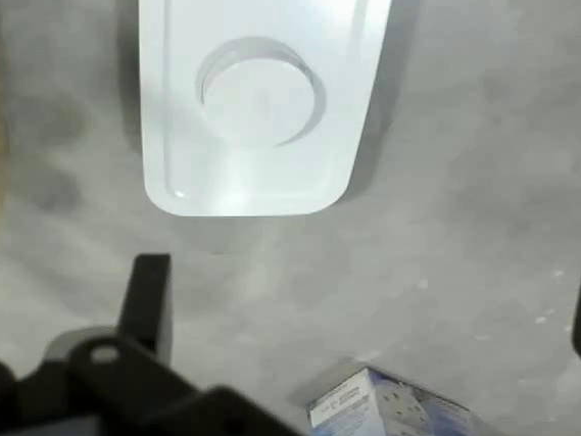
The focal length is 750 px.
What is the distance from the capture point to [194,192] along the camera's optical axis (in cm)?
37.6

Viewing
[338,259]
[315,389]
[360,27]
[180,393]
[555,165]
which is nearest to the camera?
[180,393]

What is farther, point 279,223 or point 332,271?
point 332,271

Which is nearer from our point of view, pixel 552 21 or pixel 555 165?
pixel 552 21

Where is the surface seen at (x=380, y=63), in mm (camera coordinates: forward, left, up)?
(374, -44, 77)

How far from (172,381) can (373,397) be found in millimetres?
462

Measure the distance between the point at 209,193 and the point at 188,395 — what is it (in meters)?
0.281

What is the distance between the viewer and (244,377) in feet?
1.832

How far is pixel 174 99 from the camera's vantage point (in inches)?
13.17

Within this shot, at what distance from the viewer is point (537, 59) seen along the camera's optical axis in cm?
38.3

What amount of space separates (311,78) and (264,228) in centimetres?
13.4

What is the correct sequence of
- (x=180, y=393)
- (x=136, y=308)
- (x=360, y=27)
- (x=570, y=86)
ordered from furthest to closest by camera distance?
1. (x=570, y=86)
2. (x=360, y=27)
3. (x=136, y=308)
4. (x=180, y=393)

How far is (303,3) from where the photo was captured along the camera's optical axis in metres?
0.309

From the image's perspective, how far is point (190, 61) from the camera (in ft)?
1.056

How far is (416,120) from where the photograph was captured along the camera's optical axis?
40.2 centimetres

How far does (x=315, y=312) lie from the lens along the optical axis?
0.514 m

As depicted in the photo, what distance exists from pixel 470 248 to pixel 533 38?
0.508 ft

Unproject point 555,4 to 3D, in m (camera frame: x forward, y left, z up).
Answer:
(0.361, -0.125, 0.101)

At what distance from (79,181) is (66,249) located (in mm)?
56

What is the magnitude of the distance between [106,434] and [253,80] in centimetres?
23.5

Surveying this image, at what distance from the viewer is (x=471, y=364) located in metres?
0.583

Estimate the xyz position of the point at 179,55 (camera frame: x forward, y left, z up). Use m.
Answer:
(0.319, 0.048, 0.070)

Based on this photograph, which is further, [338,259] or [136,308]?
[338,259]
